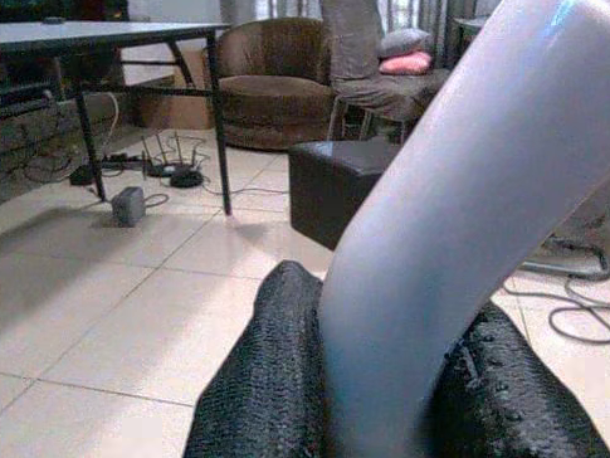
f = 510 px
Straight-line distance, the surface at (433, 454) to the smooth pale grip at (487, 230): 3.4 cm.
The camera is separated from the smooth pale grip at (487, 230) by 6.4 cm.
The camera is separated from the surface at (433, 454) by 7.2 cm.
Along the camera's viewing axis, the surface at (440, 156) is 6.6 cm out.
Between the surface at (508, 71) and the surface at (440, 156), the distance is 1.3 cm.
